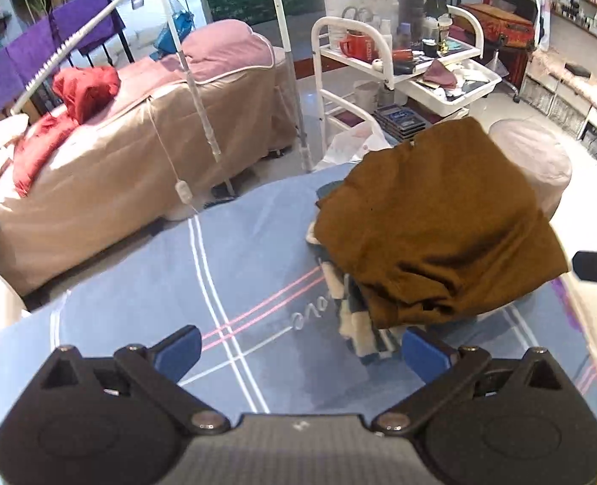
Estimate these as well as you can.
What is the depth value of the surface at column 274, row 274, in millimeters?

434 millimeters.

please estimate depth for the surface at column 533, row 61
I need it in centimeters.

119 centimeters.

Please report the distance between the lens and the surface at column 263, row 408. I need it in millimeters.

348 millimeters.

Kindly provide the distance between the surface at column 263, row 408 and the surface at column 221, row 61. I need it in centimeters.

103 centimeters.

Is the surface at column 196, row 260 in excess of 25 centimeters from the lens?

Yes.

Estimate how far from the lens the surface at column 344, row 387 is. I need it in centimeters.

35 centimeters.

